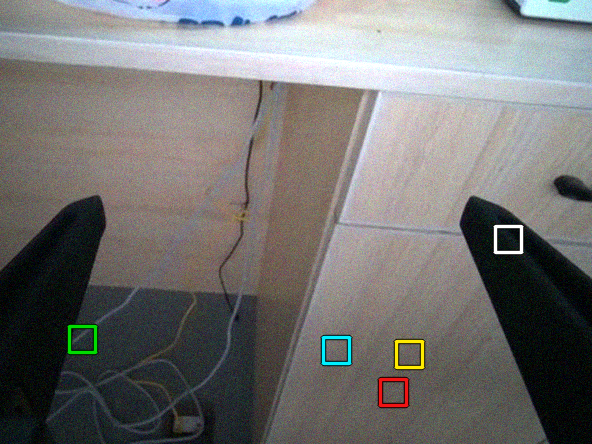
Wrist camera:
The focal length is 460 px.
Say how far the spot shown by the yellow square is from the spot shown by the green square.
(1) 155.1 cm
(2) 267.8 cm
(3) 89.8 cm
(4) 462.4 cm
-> 3
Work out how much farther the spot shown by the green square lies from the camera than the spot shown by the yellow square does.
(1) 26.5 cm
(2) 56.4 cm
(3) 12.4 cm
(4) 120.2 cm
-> 2
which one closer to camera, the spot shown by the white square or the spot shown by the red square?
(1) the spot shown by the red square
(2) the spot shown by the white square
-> 2
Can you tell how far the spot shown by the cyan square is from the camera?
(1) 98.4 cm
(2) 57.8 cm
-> 2
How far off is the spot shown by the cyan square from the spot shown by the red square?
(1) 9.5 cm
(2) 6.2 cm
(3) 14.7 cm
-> 3
